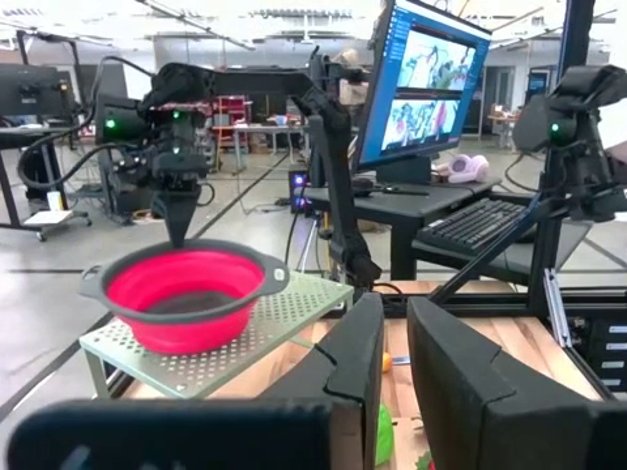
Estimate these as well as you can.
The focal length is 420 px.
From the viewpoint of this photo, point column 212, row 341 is 44.4 cm away.
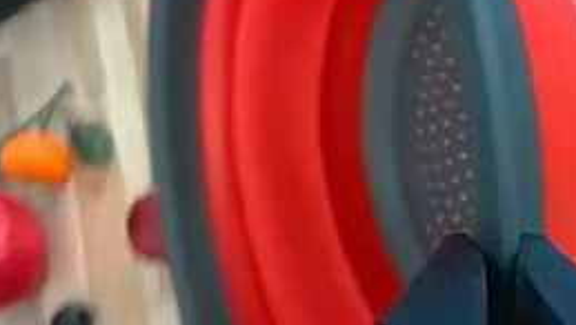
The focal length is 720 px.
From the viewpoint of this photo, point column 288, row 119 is 21.0 cm away.
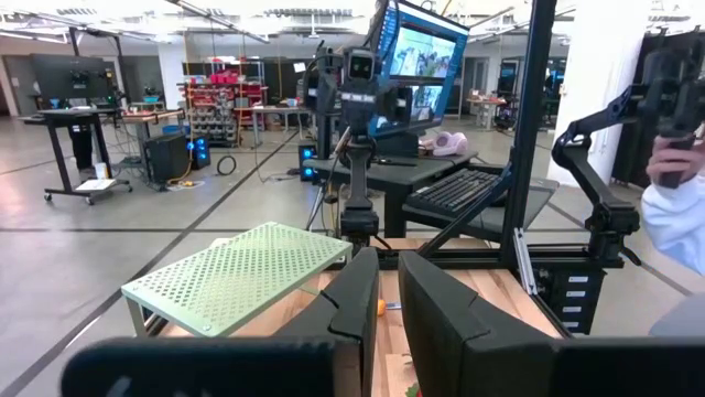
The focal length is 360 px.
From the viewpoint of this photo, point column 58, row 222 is 254.8 cm away.
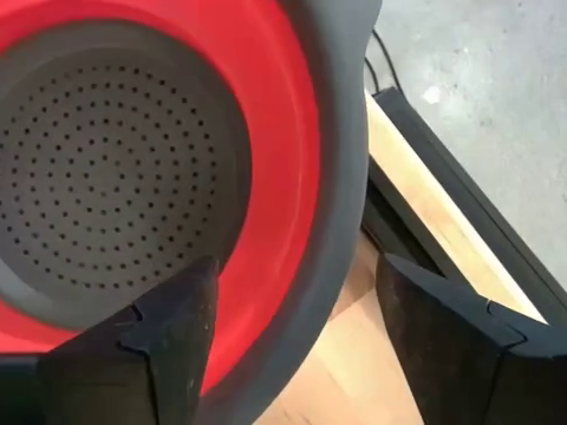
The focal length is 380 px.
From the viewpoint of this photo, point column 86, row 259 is 16.1 cm away.
